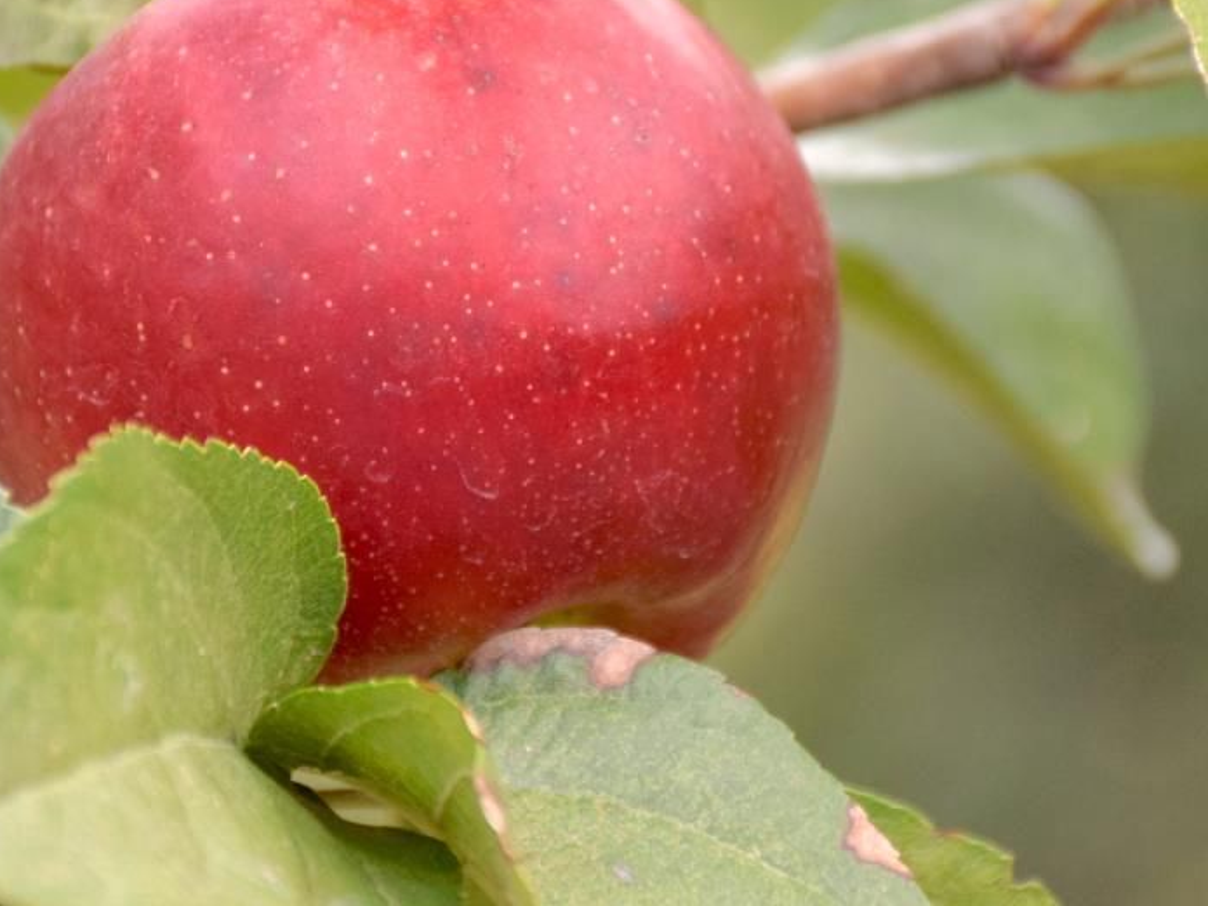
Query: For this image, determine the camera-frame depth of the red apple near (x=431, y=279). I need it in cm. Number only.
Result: 26.6
